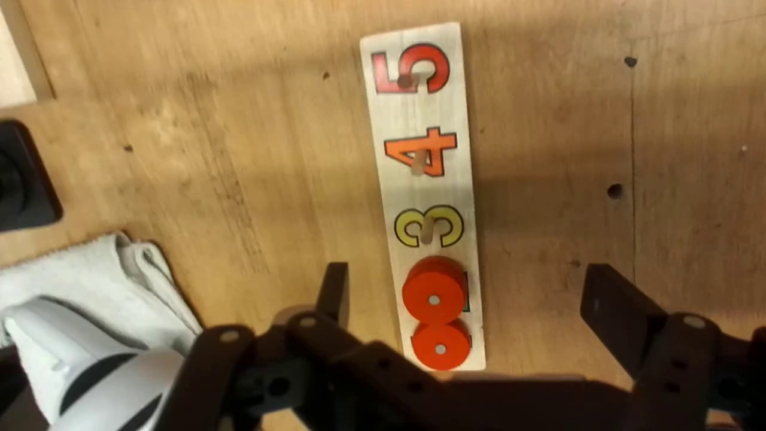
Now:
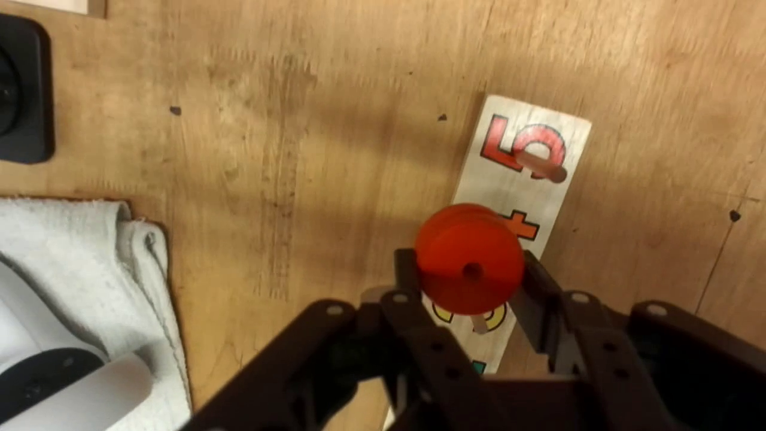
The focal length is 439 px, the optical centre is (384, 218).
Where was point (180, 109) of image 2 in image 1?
[131, 146]
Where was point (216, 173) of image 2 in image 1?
[176, 186]
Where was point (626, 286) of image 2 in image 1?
[552, 167]
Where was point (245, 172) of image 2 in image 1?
[196, 178]
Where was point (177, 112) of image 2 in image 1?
[130, 149]
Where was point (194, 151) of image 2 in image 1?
[154, 175]
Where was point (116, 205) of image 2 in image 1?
[113, 235]
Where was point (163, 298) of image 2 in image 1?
[174, 297]
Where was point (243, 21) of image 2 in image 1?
[146, 58]
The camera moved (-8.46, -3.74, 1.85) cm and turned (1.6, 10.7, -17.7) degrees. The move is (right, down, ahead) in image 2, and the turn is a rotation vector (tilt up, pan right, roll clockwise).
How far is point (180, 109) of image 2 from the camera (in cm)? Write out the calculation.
Same point in image 1: (131, 146)
Lens distortion: small
With the camera's turn undone = (131, 146) rotated by (-1.6, -10.7, 17.7) degrees = (50, 53)
Shift in x = 50 − 180 = -130 px
Pixels from centre = 50 − 384 = -334 px
Depth = (focal length × move right − pixels from centre × move ahead) / shift = (439 × (-8.46) − (-334) × 1.85) / (-130) = (-3713.94 − (-617.9)) / (-130) = -3096.04 / (-130) = 23.8 cm
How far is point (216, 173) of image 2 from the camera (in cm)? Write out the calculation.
Same point in image 1: (176, 186)
Lens distortion: small
With the camera's turn undone = (176, 186) rotated by (-1.6, -10.7, 17.7) degrees = (88, 113)
Shift in x = 88 − 216 = -128 px
Pixels from centre = 88 − 384 = -296 px
Depth = (focal length × move right − pixels from centre × move ahead) / shift = (439 × (-8.46) − (-296) × 1.85) / (-128) = (-3713.94 − (-547.6)) / (-128) = -3166.34 / (-128) = 24.7 cm
